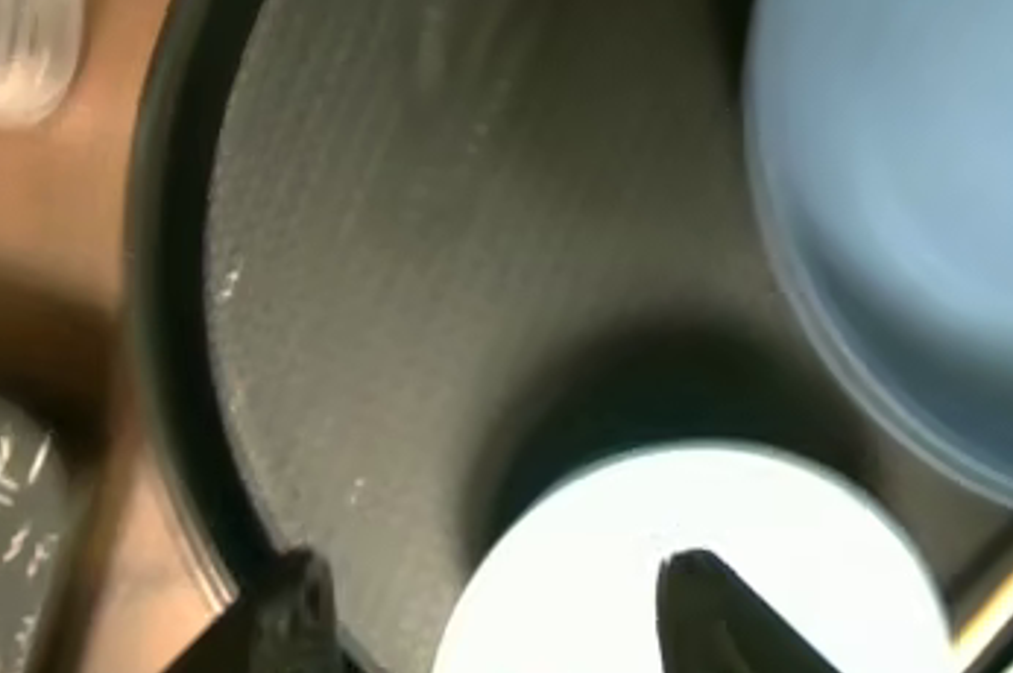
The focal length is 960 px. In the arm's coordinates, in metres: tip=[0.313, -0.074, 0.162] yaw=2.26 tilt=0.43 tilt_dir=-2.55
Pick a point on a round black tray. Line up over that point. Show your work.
Round black tray: pixel (449, 276)
Spot straight below the gripper: (465, 364)
Offset right in the picture ≈ -0.005 m
Offset up in the picture ≈ 0.024 m
Picture right, in the arm's axes = (cos(yaw), sin(yaw)) = (cos(2.26), sin(2.26)) = (-0.636, 0.772)
Picture up, in the arm's axes = (-sin(yaw), cos(yaw)) = (-0.772, -0.636)
Move = offset right · picture right + offset up · picture up = -0.005 · (-0.636, 0.772) + 0.024 · (-0.772, -0.636) = (-0.015, -0.019) m
New position = tip + move = (0.313, -0.074) + (-0.015, -0.019) = (0.298, -0.093) m
Length of the move = √((-0.015)² + (-0.019)²) = 0.024 m
Lined up before moving (within 0.02 m)? 0.024 ≥ 0.02, so no
